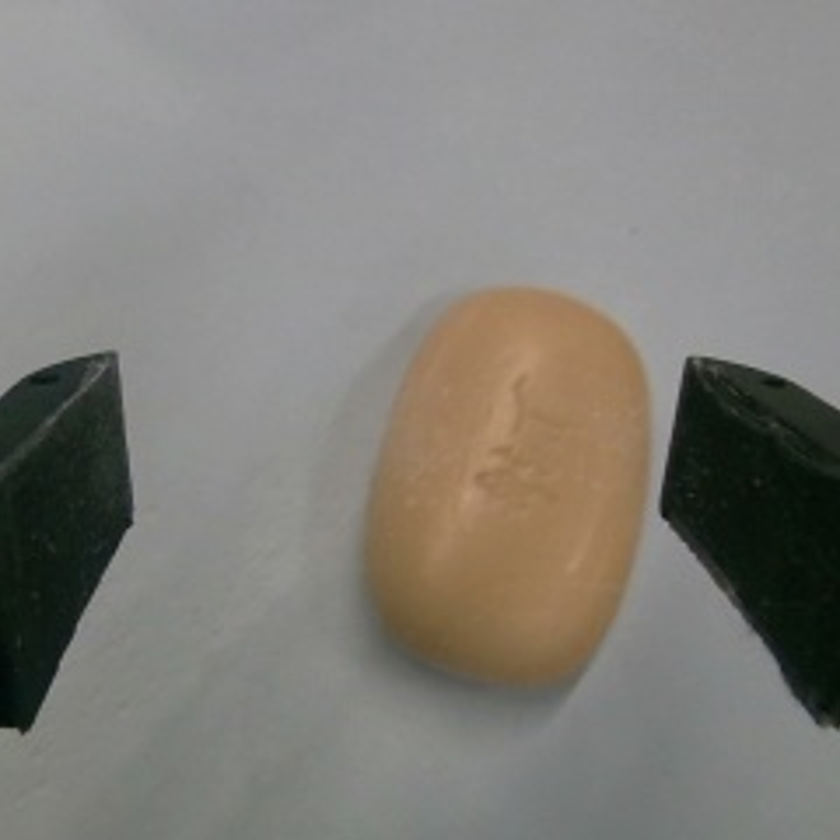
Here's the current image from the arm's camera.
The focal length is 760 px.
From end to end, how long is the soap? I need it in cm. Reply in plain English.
8.9 centimeters end to end.
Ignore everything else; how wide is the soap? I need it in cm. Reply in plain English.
Something like 5.7 centimeters.
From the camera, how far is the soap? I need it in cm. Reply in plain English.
15.7 centimeters, roughly.
